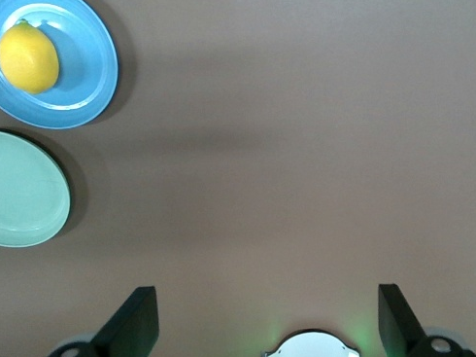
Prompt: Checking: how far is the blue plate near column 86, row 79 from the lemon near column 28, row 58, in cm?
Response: 7.5

